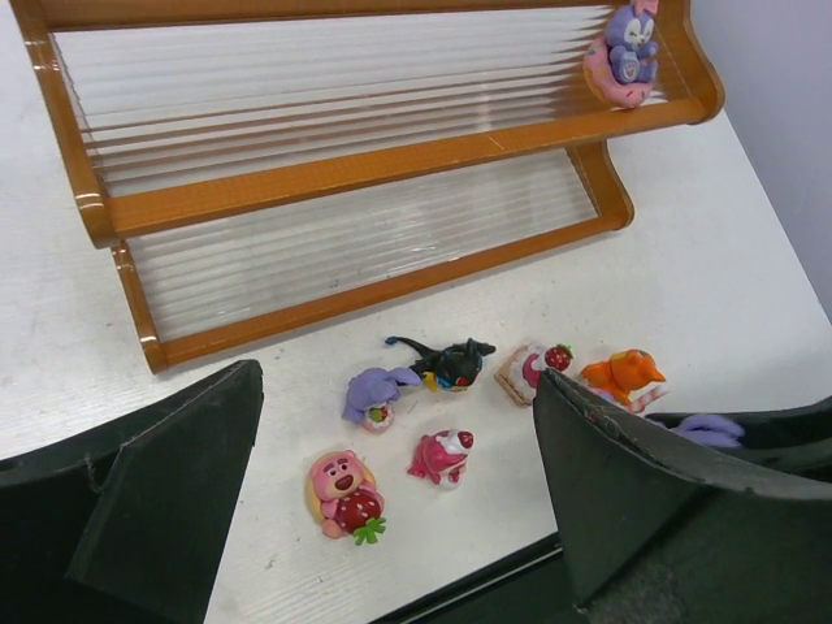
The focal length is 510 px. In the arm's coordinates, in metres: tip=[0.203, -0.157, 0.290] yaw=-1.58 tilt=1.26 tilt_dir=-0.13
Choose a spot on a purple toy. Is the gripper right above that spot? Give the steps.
Purple toy: pixel (373, 389)
Spot straight below the gripper: (285, 454)
Gap right in the picture ~ 0.051 m
Gap up in the picture ~ 0.042 m
Picture right, in the arm's axes = (cos(yaw), sin(yaw)) = (cos(-1.58), sin(-1.58)) = (-0.009, -1.000)
Picture up, in the arm's axes = (-sin(yaw), cos(yaw)) = (1.000, -0.009)
Move = gap right * picture right + gap up * picture up = 0.051 * (-0.009, -1.000) + 0.042 * (1.000, -0.009) = (0.042, -0.051) m
Goal = tip + move = (0.203, -0.157) + (0.042, -0.051) = (0.245, -0.208) m
Length of the move = sqrt(0.042**2 + (-0.051)**2) = 0.066 m
Lined up (within 0.02 m)? 0.066 >= 0.02, so no
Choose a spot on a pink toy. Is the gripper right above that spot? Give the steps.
Pink toy: pixel (440, 455)
Spot straight below the gripper: (285, 454)
Gap right in the picture ~ 0.106 m
Gap up in the picture ~ 0.000 m
Picture right, in the arm's axes = (cos(yaw), sin(yaw)) = (cos(-1.58), sin(-1.58)) = (-0.009, -1.000)
Picture up, in the arm's axes = (-sin(yaw), cos(yaw)) = (1.000, -0.009)
Move = gap right * picture right + gap up * picture up = 0.106 * (-0.009, -1.000) + 0.000 * (1.000, -0.009) = (-0.001, -0.106) m
Goal = tip + move = (0.203, -0.157) + (-0.001, -0.106) = (0.202, -0.263) m
Length of the move = sqrt((-0.001)**2 + (-0.106)**2) = 0.106 m
Lined up (within 0.02 m)? 0.106 >= 0.02, so no
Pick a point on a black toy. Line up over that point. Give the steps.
Black toy: pixel (451, 369)
Spot straight below the gripper: (285, 454)
Gap right in the picture ~ 0.114 m
Gap up in the picture ~ 0.065 m
Picture right, in the arm's axes = (cos(yaw), sin(yaw)) = (cos(-1.58), sin(-1.58)) = (-0.009, -1.000)
Picture up, in the arm's axes = (-sin(yaw), cos(yaw)) = (1.000, -0.009)
Move = gap right * picture right + gap up * picture up = 0.114 * (-0.009, -1.000) + 0.065 * (1.000, -0.009) = (0.064, -0.115) m
Goal = tip + move = (0.203, -0.157) + (0.064, -0.115) = (0.267, -0.272) m
Length of the move = sqrt(0.064**2 + (-0.115)**2) = 0.132 m
Already lined up (within 0.02 m)? 0.132 >= 0.02, so no
